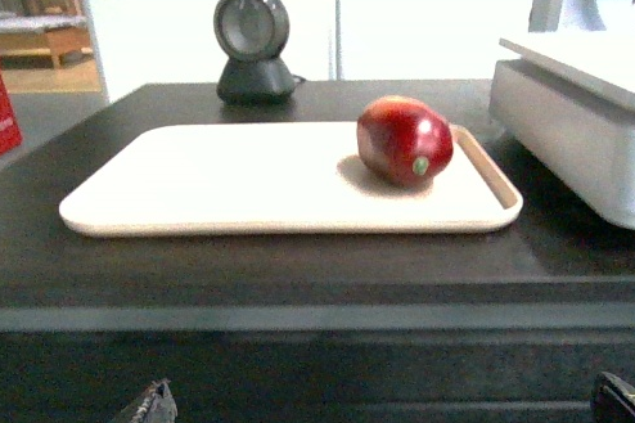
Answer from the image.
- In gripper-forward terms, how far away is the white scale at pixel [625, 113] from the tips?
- roughly 21.6 cm
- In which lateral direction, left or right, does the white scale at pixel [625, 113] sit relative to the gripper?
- right
